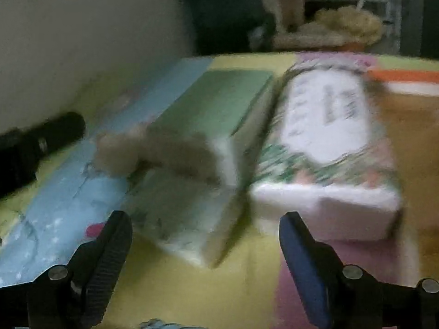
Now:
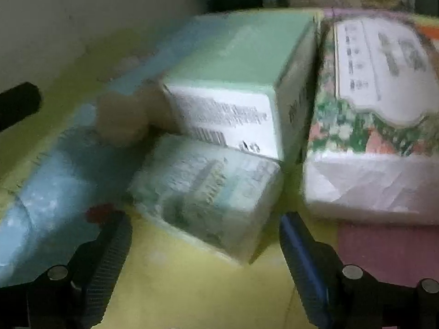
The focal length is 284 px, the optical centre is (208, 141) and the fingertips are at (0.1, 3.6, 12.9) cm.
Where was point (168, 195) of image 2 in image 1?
[153, 214]
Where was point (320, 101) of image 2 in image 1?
[266, 146]
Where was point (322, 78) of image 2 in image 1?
[272, 126]
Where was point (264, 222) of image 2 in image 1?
[226, 237]
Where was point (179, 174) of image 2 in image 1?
[161, 199]
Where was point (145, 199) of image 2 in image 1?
[134, 217]
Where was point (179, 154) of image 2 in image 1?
[161, 183]
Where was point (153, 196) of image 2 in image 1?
[141, 215]
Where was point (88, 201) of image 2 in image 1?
[87, 220]
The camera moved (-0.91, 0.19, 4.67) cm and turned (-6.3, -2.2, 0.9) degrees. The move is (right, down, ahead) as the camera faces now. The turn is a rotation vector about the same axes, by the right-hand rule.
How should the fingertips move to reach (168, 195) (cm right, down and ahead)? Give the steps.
In image 1: (153, 214)
Lens distortion: too large to triangulate
Depth ≈ 13.9 cm
Right of the camera = (x − centre x) × depth ÷ focal length = (168 − 208) × 13.9 ÷ 284 = -2.0 cm
Down from the camera = (y − centre y) × depth ÷ focal length = (195 − 141) × 13.9 ÷ 284 = 2.6 cm
Offset = (right, down, depth) − fingertips = (-2.0, 2.6, 13.9) − (0.1, 3.6, 12.9) = (-2.1, -1.0, 1.0) cm
Between the fingers? maybe
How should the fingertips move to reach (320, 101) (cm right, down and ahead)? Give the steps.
In image 1: (266, 146)
Lens distortion: too large to triangulate
Depth ≈ 12.2 cm
Right of the camera ≈ 5.2 cm
Down from the camera ≈ -1.8 cm
Offset = (right, down, depth) − fingertips = (5.2, -1.8, 12.2) − (0.1, 3.6, 12.9) = (5.1, -5.4, -0.7) cm
Between the fingers? no
